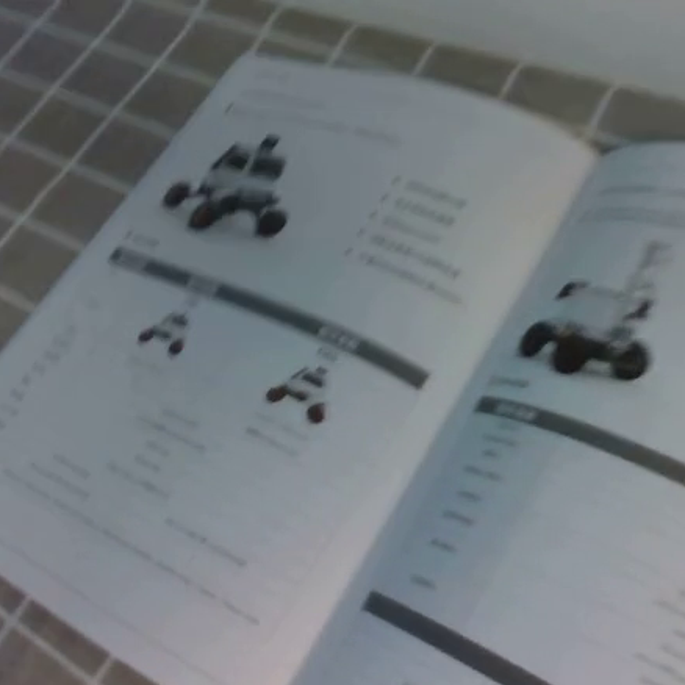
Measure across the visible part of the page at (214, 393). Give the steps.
True span ≈ 27.1 cm
Endpoints: (76, 626), (401, 79)
Apparent span = √((401 − 76)² + (626 − 79)²) = 636 px
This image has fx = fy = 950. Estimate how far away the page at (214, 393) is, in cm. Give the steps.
Depth = focal length × true span / apparent span = 950 × 27.1 / 636 = 40.5 cm
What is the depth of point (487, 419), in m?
0.362
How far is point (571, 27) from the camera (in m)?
0.424
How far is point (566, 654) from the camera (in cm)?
31.7
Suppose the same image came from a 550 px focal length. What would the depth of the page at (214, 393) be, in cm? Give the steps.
Depth = focal length × true span / apparent span = 550 × 27.1 / 636 = 23.4 cm
